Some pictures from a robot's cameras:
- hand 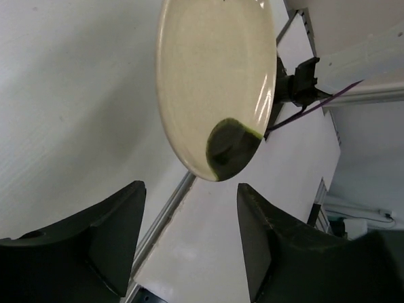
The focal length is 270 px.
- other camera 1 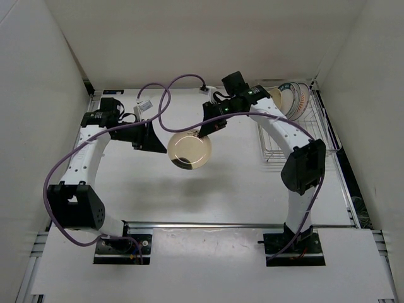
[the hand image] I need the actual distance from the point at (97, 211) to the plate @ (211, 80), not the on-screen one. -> 13.0 cm
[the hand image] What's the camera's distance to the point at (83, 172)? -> 33.2 cm
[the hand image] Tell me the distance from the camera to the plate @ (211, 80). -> 19.4 cm
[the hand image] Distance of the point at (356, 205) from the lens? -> 214.8 cm
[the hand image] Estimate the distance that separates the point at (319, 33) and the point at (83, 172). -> 80.8 cm
